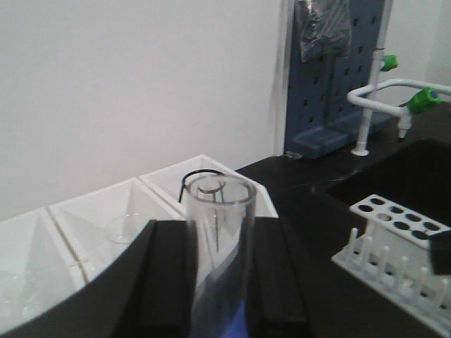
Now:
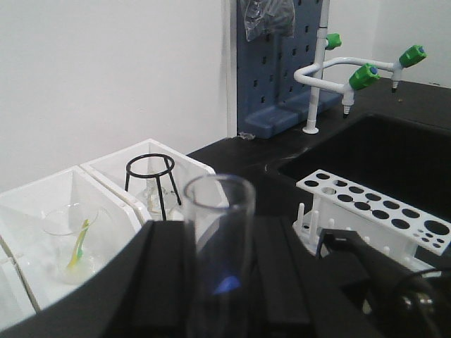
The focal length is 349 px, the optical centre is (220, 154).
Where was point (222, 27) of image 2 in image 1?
[275, 48]
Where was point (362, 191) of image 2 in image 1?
[419, 219]
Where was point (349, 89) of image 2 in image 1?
[406, 112]
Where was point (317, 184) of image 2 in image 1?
[371, 209]
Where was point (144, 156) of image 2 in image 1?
[197, 171]
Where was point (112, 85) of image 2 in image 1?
[170, 102]
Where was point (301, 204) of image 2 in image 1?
[354, 229]
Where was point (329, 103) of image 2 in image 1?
[380, 125]
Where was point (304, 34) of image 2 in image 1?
[357, 55]
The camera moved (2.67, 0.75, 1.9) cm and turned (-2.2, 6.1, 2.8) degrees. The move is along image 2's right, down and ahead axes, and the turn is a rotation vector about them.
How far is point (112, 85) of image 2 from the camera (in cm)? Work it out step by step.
Match in image 1: (170, 102)
Lens distortion: small
Corrected for the turn = (170, 102) rotated by (2.2, -6.1, -2.8) degrees = (128, 90)
Parallax in x = 128 - 112 = 16 px
Pixels from centre = 128 - 220 = -92 px
Depth = (focal length × move right - pixels from centre × move ahead) / parallax = (349 × 2.67 - (-92) × 1.9) / 16 = (931.83 - (-174.8)) / 16 = 1106.63 / 16 = 69.2 cm
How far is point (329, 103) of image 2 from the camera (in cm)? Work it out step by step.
Match in image 1: (380, 125)
Lens distortion: small
Corrected for the turn = (380, 125) rotated by (2.2, -6.1, -2.8) degrees = (336, 106)
Parallax in x = 336 - 329 = 7 px, too small to triangulate
Depth ≈ 112.1 cm
